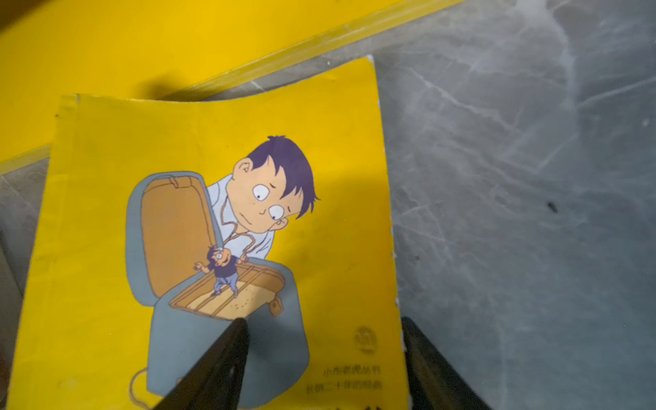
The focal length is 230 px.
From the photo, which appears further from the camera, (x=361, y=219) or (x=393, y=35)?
(x=393, y=35)

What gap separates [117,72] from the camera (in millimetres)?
148

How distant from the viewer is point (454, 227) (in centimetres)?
9.9

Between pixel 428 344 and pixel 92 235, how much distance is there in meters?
0.145

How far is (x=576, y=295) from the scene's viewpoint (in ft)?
0.281

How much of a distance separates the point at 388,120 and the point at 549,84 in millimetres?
64

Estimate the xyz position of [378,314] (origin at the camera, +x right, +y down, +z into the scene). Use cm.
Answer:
(2.2, 4.0, 8.5)

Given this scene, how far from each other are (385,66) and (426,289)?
0.099 metres

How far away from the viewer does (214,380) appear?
68 mm

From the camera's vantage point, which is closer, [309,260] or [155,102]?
[309,260]

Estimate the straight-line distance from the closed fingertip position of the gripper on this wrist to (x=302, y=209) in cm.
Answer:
4.7

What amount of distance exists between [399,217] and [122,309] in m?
0.130

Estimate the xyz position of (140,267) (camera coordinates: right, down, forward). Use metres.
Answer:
(-0.082, 0.029, 0.105)

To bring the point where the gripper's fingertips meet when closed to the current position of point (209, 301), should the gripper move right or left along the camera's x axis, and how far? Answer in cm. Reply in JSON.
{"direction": "left", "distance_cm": 4.7}

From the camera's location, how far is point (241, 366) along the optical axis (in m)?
0.088

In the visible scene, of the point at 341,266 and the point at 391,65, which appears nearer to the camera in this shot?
the point at 341,266

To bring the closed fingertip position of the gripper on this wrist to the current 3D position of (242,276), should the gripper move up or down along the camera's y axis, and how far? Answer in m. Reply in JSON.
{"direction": "up", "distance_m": 0.019}

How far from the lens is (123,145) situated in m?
0.114

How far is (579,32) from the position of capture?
0.093 m

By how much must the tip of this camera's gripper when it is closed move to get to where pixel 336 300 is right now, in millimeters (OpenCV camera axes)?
(7, -14, -5)

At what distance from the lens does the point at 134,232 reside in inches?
4.22

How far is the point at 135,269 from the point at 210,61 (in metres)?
0.106

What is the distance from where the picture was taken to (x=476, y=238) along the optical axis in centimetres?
9.6

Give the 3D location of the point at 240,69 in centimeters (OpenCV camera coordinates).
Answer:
(-4.3, -6.5, 12.4)

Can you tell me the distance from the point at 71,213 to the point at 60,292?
0.032 m
